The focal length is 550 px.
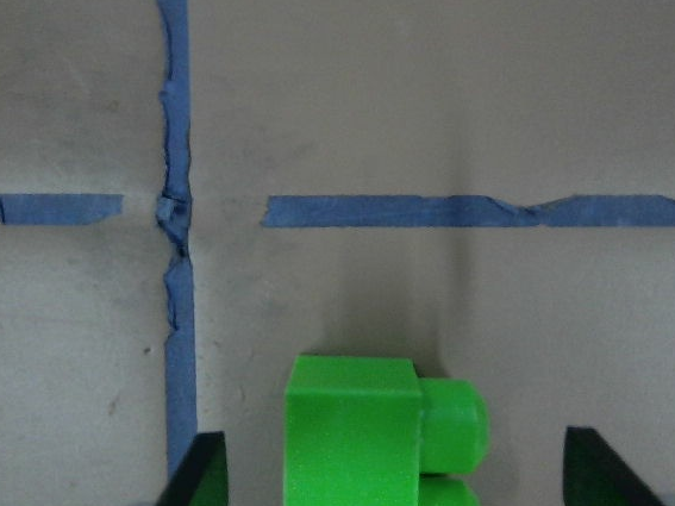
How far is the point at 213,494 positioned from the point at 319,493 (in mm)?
32

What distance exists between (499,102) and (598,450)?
104 mm

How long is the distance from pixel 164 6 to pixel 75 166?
0.058 meters

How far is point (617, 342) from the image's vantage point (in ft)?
0.588

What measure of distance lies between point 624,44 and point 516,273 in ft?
0.259

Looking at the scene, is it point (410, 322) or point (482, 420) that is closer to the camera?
point (482, 420)

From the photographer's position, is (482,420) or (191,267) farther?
(191,267)

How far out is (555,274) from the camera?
178 mm

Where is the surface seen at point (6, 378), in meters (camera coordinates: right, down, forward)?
(-0.110, 0.042, 0.187)

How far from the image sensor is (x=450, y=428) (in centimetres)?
15.7

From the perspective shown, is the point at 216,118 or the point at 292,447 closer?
the point at 292,447

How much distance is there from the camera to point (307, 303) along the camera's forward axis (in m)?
0.181

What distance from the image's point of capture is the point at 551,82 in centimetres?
17.2

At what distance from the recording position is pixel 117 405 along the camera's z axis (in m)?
0.187

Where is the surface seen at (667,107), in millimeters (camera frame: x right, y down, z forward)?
(104, -46, 171)

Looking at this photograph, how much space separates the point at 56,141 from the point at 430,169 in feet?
0.393

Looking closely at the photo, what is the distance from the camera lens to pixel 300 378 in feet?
0.531

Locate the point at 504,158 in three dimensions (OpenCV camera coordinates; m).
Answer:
(0.053, -0.030, 0.174)

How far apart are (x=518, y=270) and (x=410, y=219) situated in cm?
3.9

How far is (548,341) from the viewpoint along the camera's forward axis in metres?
0.180

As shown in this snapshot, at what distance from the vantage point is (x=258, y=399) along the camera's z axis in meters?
0.185
